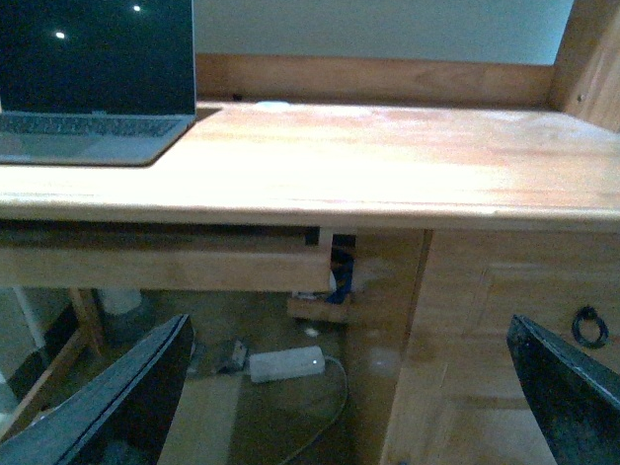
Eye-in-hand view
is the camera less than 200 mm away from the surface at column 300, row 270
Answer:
No.
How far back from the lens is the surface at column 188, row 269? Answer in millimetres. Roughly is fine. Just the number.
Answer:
369
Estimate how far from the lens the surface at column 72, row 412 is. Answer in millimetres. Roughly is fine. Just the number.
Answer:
66
